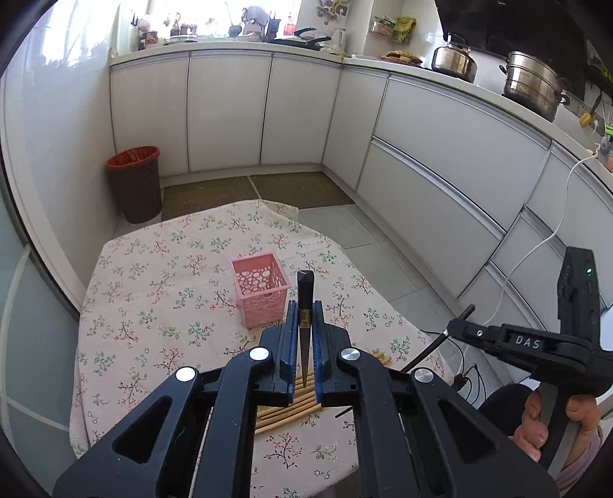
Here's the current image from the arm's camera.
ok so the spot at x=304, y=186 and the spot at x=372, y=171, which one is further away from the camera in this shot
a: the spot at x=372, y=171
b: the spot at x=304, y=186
b
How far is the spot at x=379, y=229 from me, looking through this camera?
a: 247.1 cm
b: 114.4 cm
b
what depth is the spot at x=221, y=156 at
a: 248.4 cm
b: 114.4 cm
b
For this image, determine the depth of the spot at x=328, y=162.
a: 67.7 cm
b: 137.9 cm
b
